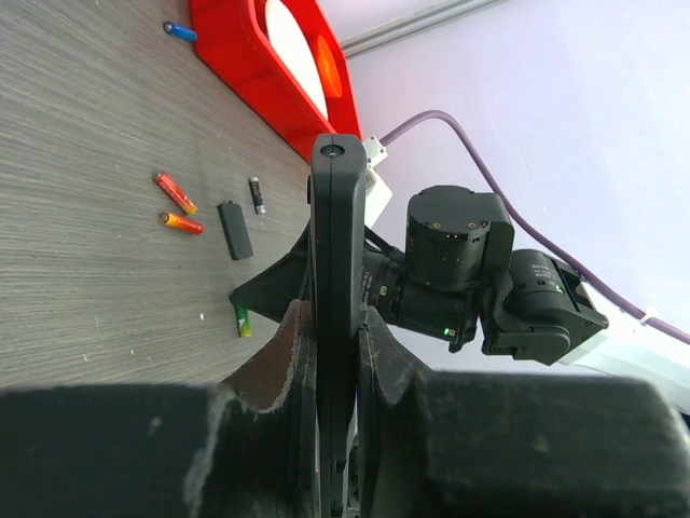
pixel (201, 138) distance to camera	0.41 m.
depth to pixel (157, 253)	0.31 m.
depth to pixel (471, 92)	0.85 m.
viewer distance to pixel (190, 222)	0.34 m.
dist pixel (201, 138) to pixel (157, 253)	0.15 m.
